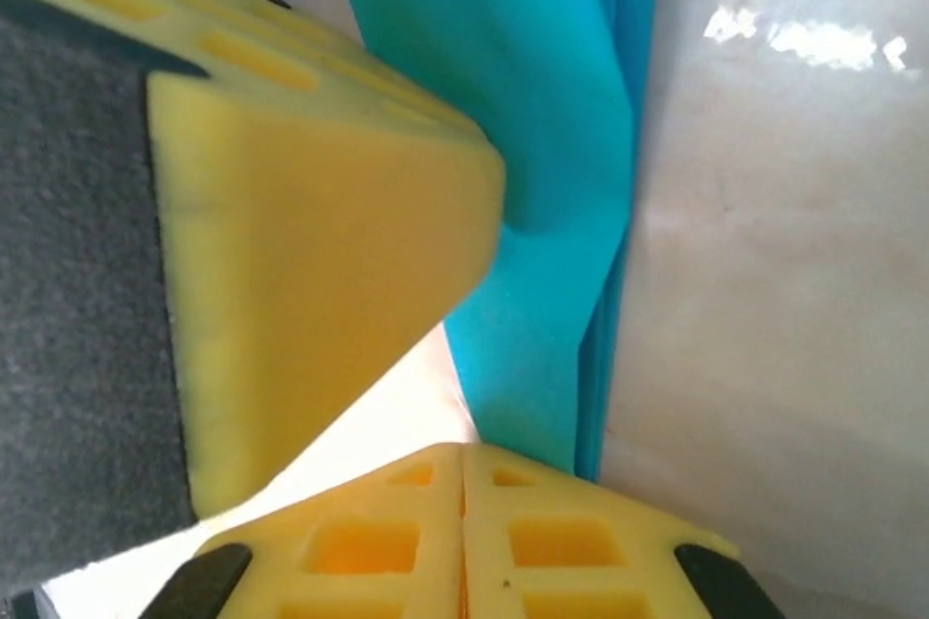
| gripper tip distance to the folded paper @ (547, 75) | 6 centimetres |
